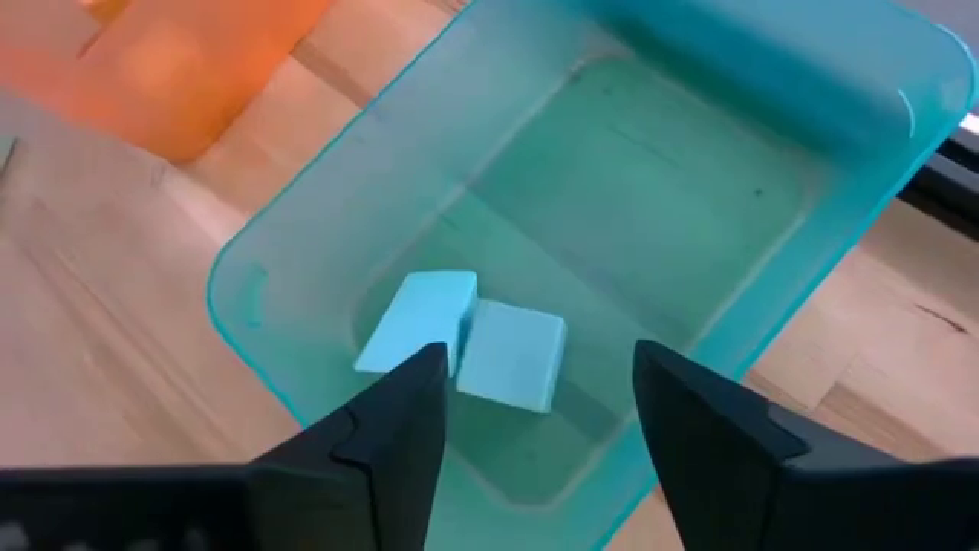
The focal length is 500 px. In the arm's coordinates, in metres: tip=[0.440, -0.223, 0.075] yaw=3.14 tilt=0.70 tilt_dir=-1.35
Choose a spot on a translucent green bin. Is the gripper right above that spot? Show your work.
Translucent green bin: at (719, 306)
Spot straight below the gripper: (567, 392)
Error right in the image ≈ 0.057 m
Error up in the image ≈ 0.029 m
Image right, in the arm's axes = (cos(yaw), sin(yaw)) = (cos(3.14), sin(3.14)) = (-1.000, 0.002)
Image up, in the arm's axes = (-sin(yaw), cos(yaw)) = (-0.002, -1.000)
Move = error right × image right + error up × image up = 0.057 × (-1.000, 0.002) + 0.029 × (-0.002, -1.000) = (-0.057, -0.029) m
Target = tip + move = (0.440, -0.223) + (-0.057, -0.029) = (0.383, -0.252) m
Distance to move = √((-0.057)² + (-0.029)²) = 0.064 m
Lined up (within 0.02 m)? 0.064 ≥ 0.02, so no
